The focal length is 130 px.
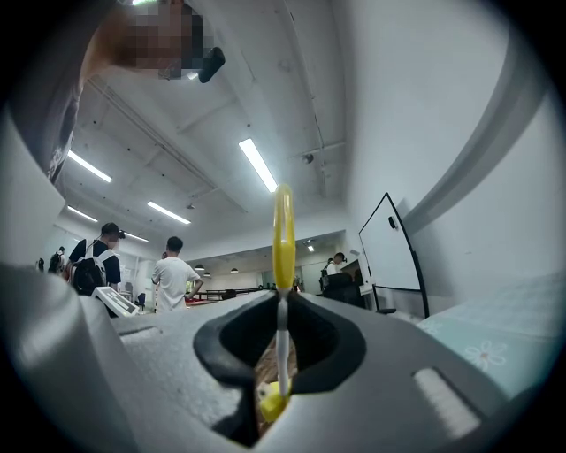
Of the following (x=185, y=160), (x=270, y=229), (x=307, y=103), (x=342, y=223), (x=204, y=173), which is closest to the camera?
(x=307, y=103)

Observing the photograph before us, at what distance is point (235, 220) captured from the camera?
4.428 m

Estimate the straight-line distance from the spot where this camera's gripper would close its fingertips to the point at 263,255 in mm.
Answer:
6075

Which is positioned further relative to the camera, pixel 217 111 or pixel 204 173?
pixel 204 173

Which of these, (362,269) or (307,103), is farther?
(362,269)

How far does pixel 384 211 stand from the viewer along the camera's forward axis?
1.246m

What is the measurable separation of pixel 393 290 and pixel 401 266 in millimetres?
1181

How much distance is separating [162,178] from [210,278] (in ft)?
17.959

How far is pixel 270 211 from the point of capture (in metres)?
4.130

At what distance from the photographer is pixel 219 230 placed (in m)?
4.522

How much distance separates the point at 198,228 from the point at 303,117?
203.32 inches

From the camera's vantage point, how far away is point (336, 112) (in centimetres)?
160.3

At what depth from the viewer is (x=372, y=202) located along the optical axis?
5.819ft

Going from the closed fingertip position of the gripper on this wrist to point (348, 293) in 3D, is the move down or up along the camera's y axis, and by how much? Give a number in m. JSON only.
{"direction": "down", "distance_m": 0.783}

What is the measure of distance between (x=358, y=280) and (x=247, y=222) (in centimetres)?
384.9

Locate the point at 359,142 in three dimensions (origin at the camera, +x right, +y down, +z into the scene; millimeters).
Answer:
(1123, -1240, 1585)

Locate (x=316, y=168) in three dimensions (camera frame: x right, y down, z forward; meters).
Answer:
(0.776, -1.341, 2.845)

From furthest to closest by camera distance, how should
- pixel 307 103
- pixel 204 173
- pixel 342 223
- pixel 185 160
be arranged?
pixel 342 223 > pixel 204 173 > pixel 185 160 > pixel 307 103

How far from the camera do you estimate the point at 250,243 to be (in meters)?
4.003

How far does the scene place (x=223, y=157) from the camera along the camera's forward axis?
247.5 centimetres

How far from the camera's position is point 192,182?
3075 millimetres

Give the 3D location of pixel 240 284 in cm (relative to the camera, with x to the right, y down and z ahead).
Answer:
(-200.3, 272.7, 594.3)

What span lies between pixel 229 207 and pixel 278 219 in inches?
174.38

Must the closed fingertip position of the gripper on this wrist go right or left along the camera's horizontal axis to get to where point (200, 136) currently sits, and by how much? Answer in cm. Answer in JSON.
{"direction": "left", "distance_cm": 151.1}

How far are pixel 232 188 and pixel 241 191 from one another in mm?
271

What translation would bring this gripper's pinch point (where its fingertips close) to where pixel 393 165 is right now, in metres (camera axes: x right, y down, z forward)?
(1.145, -0.679, 0.945)

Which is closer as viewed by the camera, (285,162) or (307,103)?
(307,103)
